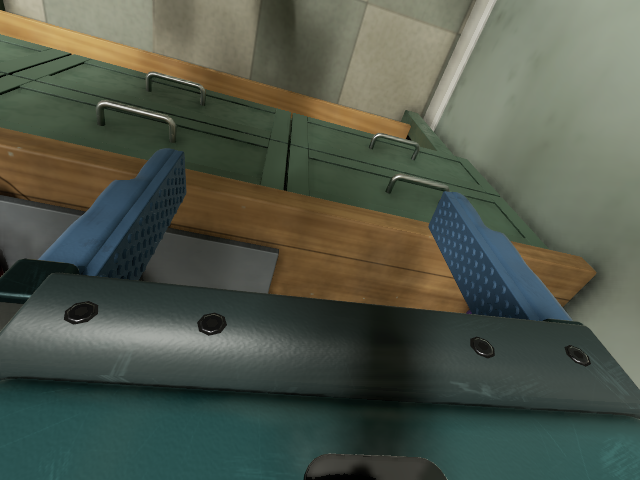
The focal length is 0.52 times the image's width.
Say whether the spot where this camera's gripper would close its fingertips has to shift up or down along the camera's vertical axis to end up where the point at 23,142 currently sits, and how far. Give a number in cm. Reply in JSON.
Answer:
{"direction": "up", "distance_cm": 8.6}

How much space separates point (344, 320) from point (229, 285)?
43.8 centimetres

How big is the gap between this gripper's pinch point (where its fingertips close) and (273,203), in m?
0.274

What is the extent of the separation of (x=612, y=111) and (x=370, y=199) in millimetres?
422

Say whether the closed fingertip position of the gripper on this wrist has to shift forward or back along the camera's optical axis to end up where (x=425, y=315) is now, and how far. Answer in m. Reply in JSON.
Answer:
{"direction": "back", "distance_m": 0.081}

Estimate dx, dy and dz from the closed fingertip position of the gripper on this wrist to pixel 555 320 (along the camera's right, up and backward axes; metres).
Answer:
(0.065, -0.043, 0.058)

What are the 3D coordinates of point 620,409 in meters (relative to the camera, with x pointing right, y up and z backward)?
(0.053, -0.030, -0.061)

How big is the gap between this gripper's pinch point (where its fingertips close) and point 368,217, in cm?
30.9

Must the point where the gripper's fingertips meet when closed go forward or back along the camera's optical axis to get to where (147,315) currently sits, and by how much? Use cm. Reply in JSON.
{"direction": "back", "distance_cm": 9.3}

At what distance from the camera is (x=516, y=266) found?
0.113 m

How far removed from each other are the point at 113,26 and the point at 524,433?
1.365 meters

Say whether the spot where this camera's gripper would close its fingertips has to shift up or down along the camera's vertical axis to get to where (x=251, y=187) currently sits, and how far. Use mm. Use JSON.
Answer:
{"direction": "up", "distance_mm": 45}

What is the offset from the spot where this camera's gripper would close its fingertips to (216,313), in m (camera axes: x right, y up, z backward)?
(-0.017, -0.034, 0.091)

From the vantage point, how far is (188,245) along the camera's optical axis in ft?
1.429

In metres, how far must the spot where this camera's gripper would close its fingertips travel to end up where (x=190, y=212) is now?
0.312

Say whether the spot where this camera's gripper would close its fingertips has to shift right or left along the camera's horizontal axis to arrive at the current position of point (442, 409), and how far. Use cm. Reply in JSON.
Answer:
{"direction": "right", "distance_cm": 2.1}

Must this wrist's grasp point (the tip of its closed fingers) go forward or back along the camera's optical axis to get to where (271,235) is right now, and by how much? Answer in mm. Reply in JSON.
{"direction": "forward", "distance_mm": 294}

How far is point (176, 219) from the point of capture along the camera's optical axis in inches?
16.76

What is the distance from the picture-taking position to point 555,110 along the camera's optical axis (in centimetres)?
67.5

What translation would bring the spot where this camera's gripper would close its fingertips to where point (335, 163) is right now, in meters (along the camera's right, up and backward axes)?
(0.029, 0.116, -0.466)
